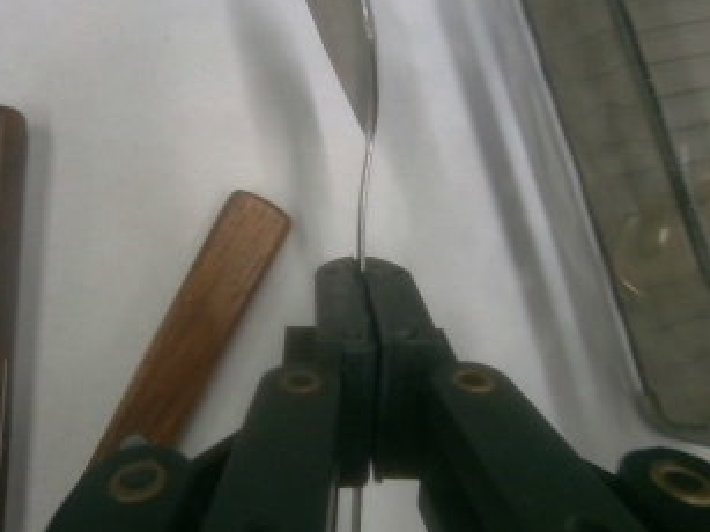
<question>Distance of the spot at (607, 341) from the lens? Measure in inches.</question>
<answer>Around 5.4 inches</answer>
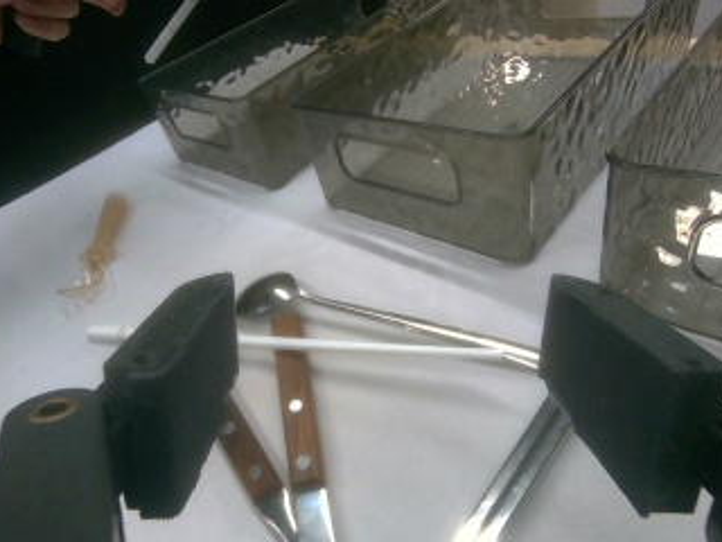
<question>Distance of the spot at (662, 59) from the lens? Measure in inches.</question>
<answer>Around 12.8 inches</answer>
